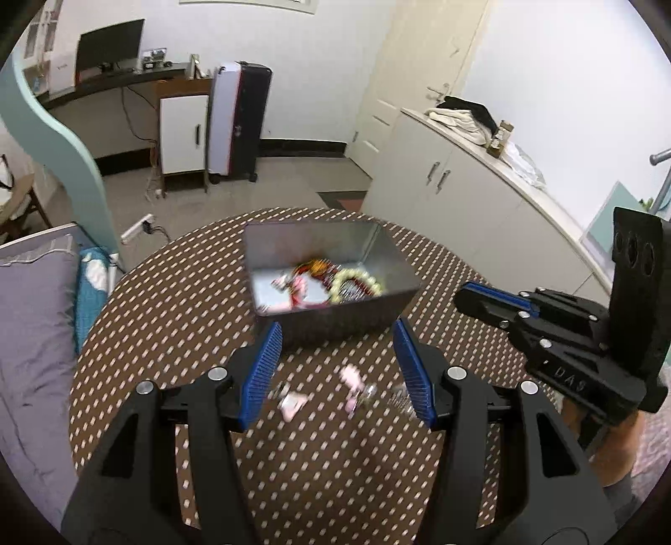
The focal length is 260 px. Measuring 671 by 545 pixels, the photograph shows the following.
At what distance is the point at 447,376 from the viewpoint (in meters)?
0.07

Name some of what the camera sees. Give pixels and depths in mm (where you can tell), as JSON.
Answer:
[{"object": "metal tin", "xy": [331, 323], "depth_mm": 201}, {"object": "pale bead bracelet", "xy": [357, 281]}]

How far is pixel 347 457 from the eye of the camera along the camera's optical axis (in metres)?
0.16

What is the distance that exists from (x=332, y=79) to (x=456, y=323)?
2202mm

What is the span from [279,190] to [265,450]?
1659 mm

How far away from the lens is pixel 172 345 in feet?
0.59

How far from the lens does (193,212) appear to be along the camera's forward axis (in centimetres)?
128.1

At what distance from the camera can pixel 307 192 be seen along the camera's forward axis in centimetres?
173.9

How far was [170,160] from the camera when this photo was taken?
1167 millimetres

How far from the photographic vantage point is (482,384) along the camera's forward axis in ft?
0.22

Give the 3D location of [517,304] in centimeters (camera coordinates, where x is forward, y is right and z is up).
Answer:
(13.3, 11.3, -2.9)

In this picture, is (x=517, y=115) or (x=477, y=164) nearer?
(x=477, y=164)

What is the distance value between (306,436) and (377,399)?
6.9 centimetres

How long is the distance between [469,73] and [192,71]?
1593 mm

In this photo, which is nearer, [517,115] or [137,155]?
[517,115]

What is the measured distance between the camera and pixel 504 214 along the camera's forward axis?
815 mm

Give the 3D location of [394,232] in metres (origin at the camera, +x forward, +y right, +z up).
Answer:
(0.382, 0.086, 0.039)

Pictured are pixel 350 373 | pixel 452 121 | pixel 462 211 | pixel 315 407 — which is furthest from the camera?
pixel 452 121
